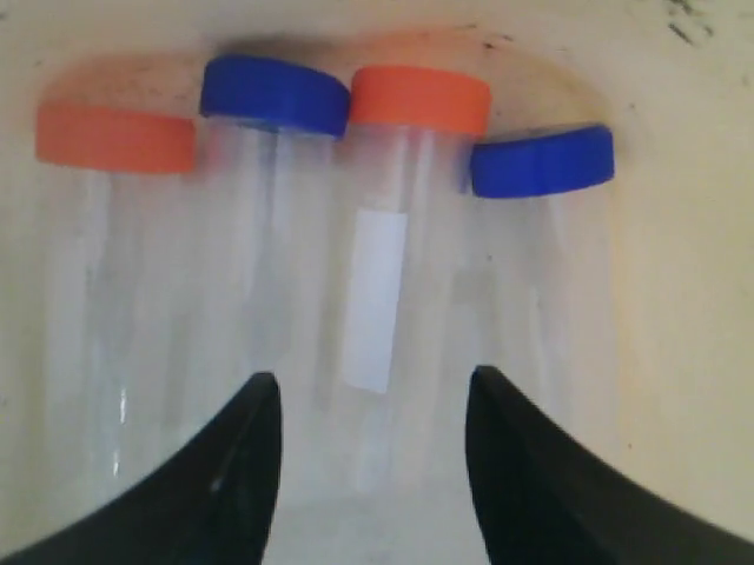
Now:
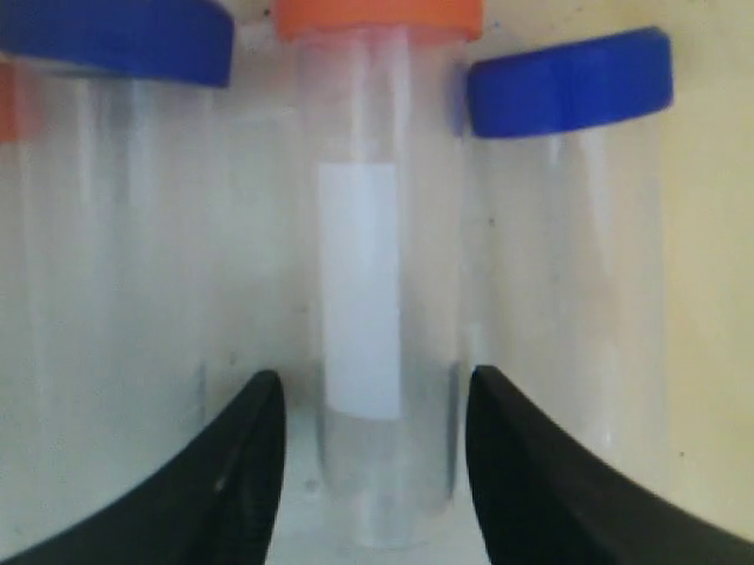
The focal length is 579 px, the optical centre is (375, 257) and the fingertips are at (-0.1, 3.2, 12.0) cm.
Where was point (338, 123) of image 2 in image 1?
[376, 183]
